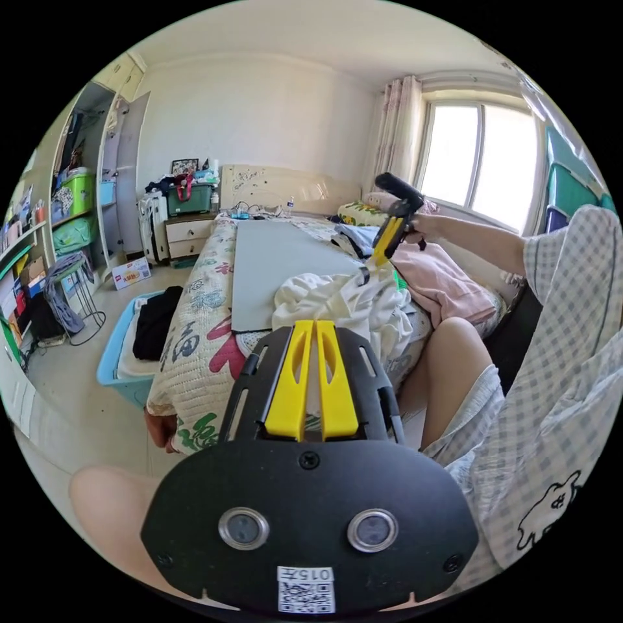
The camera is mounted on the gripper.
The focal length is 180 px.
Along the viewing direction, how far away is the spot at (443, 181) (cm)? 131.6 cm from the camera.
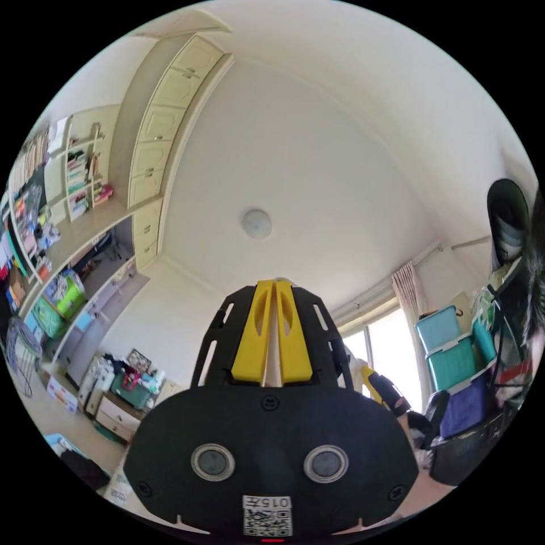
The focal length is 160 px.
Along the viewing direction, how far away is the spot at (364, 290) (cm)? 209.8 cm from the camera.
